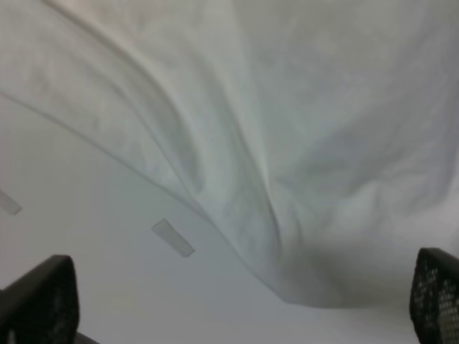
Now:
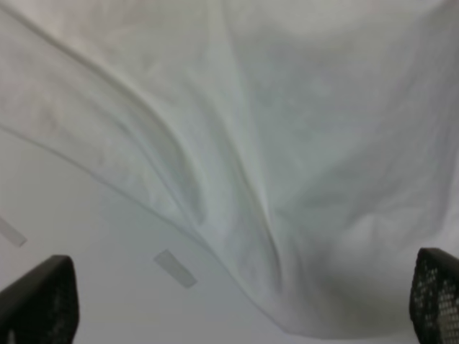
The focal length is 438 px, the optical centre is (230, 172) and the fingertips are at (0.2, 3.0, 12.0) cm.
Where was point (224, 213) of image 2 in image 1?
[223, 181]
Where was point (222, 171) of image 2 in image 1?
[221, 137]
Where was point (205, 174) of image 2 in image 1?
[204, 140]
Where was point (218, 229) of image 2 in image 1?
[217, 197]
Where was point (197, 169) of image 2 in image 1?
[195, 135]
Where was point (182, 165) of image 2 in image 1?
[180, 131]
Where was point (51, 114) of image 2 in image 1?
[46, 78]
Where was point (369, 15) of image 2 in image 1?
out of view
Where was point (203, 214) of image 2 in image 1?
[201, 181]
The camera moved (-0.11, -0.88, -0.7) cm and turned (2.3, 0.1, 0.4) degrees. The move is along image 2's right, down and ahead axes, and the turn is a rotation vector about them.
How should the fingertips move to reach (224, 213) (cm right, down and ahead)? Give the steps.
In image 1: (223, 181)
Lens distortion: small
Without the rotation = (223, 181) rotated by (-2.3, -0.1, -0.4) degrees = (222, 199)
Shift in y = 199 - 213 = -14 px
Pixels from centre = 199 - 172 = 27 px
Depth = (focal length * move down - pixels from centre * move ahead) / shift = (438 * (-0.88) - 27 * (-0.7)) / (-14) = (-385.44 - (-18.9)) / (-14) = -366.54 / (-14) = 26.2 cm
Right of the camera = (x - centre x) * depth / focal length = (224 - 230) * 26.2 / 438 = -0.4 cm
Down from the camera = (y - centre y) * depth / focal length = (213 - 172) * 26.2 / 438 = 2.5 cm
Offset = (right, down, depth) - fingertips = (-0.4, 2.5, 26.2) - (0.2, 3.0, 12.0) = (-0.6, -0.5, 14.2) cm
Between the fingers? no
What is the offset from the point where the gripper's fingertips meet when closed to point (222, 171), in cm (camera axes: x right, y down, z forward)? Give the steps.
In image 1: (221, 137)
Lens distortion: small
Without the rotation = (221, 137) rotated by (-2.3, -0.1, -0.4) degrees = (220, 155)
Shift in y = 155 - 171 = -16 px
Pixels from centre = 155 - 172 = -17 px
Depth = (focal length * move down - pixels from centre * move ahead) / shift = (438 * (-0.88) - (-17) * (-0.7)) / (-16) = (-385.44 - 11.9) / (-16) = -397.34 / (-16) = 24.8 cm
Right of the camera = (x - centre x) * depth / focal length = (222 - 230) * 24.8 / 438 = -0.5 cm
Down from the camera = (y - centre y) * depth / focal length = (171 - 172) * 24.8 / 438 = -0.1 cm
Offset = (right, down, depth) - fingertips = (-0.5, -0.1, 24.8) - (0.2, 3.0, 12.0) = (-0.7, -3.1, 12.8) cm
Between the fingers? no
